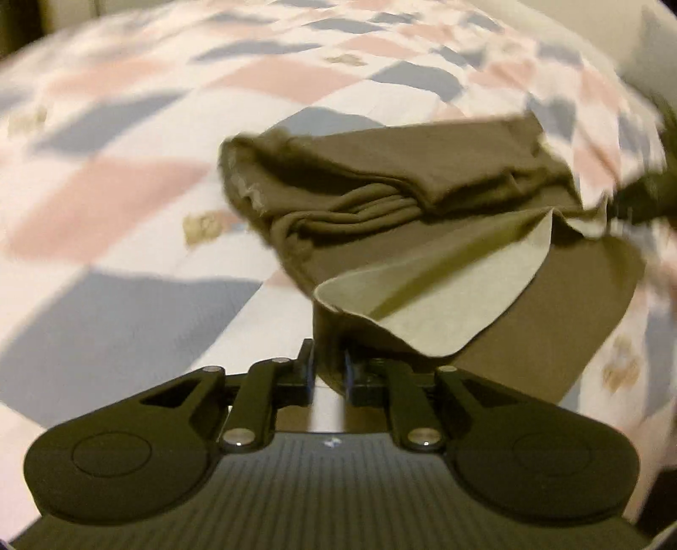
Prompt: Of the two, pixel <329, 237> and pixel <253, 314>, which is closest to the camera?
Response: Pixel <253, 314>

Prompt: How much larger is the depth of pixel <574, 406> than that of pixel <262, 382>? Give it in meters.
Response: About 0.075 m

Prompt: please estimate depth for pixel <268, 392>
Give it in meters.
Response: About 0.081 m

